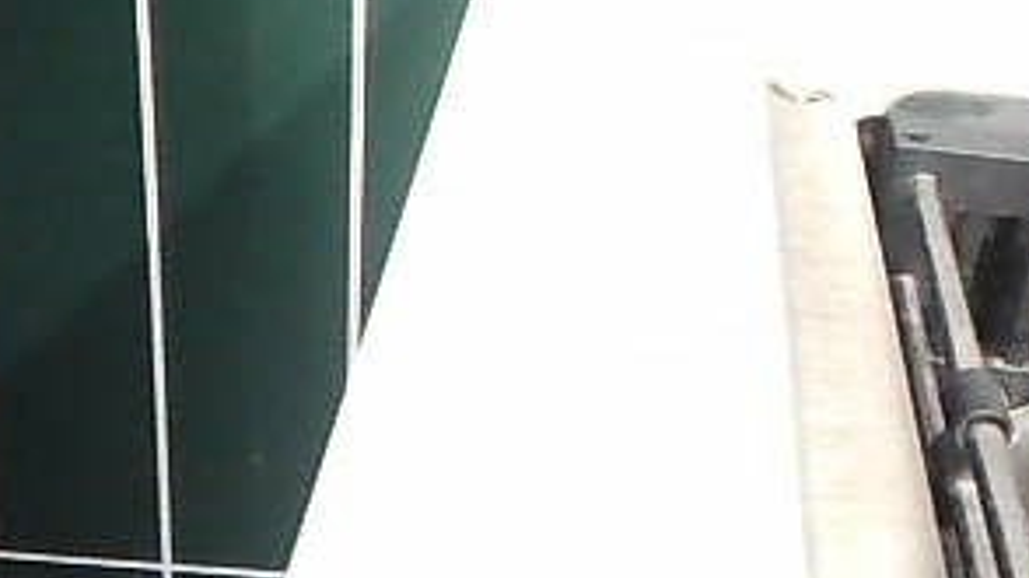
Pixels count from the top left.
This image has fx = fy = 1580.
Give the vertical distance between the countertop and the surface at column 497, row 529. 0.0in
